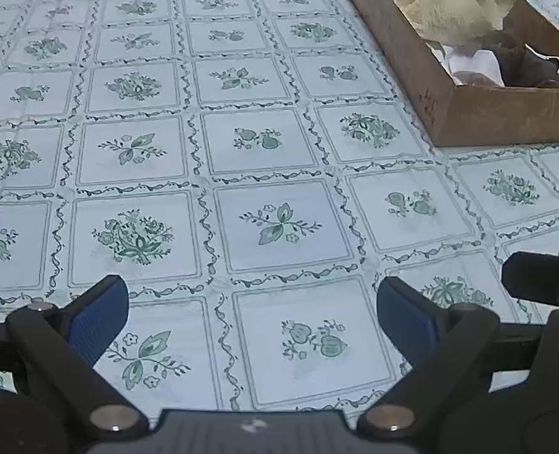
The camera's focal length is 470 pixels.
Could you figure out which of the spot at pixel (x=96, y=327) and the spot at pixel (x=77, y=123) is farther away?
A: the spot at pixel (x=77, y=123)
B: the spot at pixel (x=96, y=327)
A
Could you figure out which of the spot at pixel (x=133, y=127) and the spot at pixel (x=3, y=181) is farther away?
A: the spot at pixel (x=133, y=127)
B: the spot at pixel (x=3, y=181)
A
Could you figure out which of the spot at pixel (x=307, y=91) and the spot at pixel (x=517, y=258) is farther away?
A: the spot at pixel (x=307, y=91)
B: the spot at pixel (x=517, y=258)
A
How far is the spot at pixel (x=96, y=174) from where the picture was taken?
A: 0.56 m
B: 0.33 m
B
